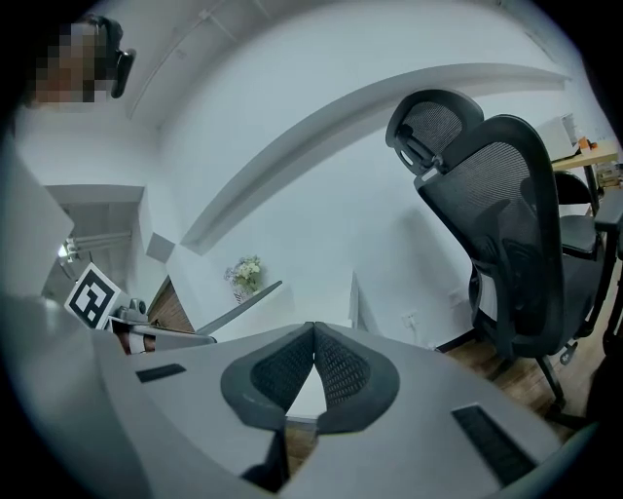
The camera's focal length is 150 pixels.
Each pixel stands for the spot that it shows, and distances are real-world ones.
1. how far between the spot at pixel (262, 154) and the spot at pixel (287, 237)
45.6 centimeters
2. what depth is the spot at pixel (287, 237) at
80.9 centimeters
3. Is it more than 200 centimeters from the camera to the spot at pixel (259, 265)? Reply YES or NO.
NO
4. How much distance separates the camera from the spot at pixel (385, 279)?
68.8 centimeters
5. camera to the spot at pixel (395, 329) distance pls
70.6 centimeters
6. How far is the spot at pixel (262, 154) from where the picture was taken?
63.6 centimeters
